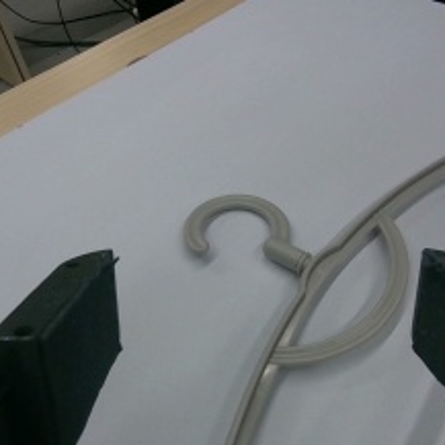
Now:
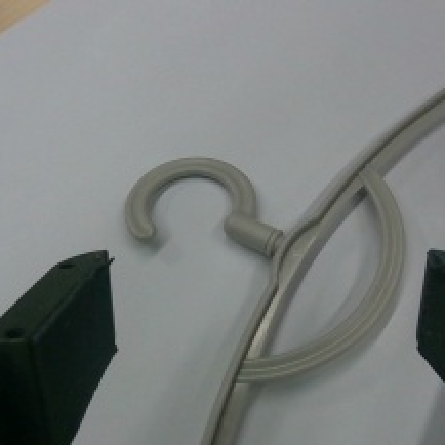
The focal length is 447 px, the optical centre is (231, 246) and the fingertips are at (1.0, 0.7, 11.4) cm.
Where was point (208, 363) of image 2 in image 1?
[245, 351]
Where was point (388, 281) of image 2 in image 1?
[394, 296]
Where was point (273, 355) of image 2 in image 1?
[300, 345]
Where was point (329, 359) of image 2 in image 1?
[344, 351]
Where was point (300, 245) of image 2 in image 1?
[324, 265]
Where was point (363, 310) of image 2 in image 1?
[374, 317]
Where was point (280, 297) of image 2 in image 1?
[306, 304]
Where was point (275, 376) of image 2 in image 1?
[301, 361]
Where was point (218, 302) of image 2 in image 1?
[255, 305]
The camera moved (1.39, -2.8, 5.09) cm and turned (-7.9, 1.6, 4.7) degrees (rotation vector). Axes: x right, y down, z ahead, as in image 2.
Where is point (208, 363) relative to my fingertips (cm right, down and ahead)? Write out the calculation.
In image 1: (245, 351)
Lens distortion: small
Without the rotation = (245, 351) rotated by (7.9, -1.6, -4.7) degrees = (238, 287)
Disparity in y = 287 - 363 = -76 px
Pixels from centre = 287 - 246 = 41 px
Depth = (focal length × move down - pixels from centre × move ahead) / disparity = (447 × (-2.8) - 41 × 5.09) / (-76) = (-1251.6 - 208.69) / (-76) = -1460.29 / (-76) = 19.2 cm
Right of the camera = (x - centre x) × depth / focal length = (208 - 231) × 19.2 / 447 = -1.0 cm
Down from the camera = (y - centre y) × depth / focal length = (363 - 246) × 19.2 / 447 = 5.0 cm
Offset = (right, down, depth) - fingertips = (-1.0, 5.0, 19.2) - (1.0, 0.7, 11.4) = (-2.0, 4.3, 7.8) cm
If I closed now, would that point be between the fingertips? no
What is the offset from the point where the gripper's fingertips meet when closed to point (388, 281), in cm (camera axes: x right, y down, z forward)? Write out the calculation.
In image 1: (394, 296)
Lens distortion: small
Without the rotation = (394, 296) rotated by (7.9, -1.6, -4.7) degrees = (380, 221)
Disparity in y = 221 - 281 = -60 px
Pixels from centre = 221 - 246 = -25 px
Depth = (focal length × move down - pixels from centre × move ahead) / disparity = (447 × (-2.8) - (-25) × 5.09) / (-60) = (-1251.6 - (-127.25)) / (-60) = -1124.35 / (-60) = 18.7 cm
Right of the camera = (x - centre x) × depth / focal length = (388 - 231) × 18.7 / 447 = 6.6 cm
Down from the camera = (y - centre y) × depth / focal length = (281 - 246) × 18.7 / 447 = 1.5 cm
Offset = (right, down, depth) - fingertips = (6.6, 1.5, 18.7) - (1.0, 0.7, 11.4) = (5.6, 0.8, 7.3) cm
If I closed now, would that point be between the fingertips? no
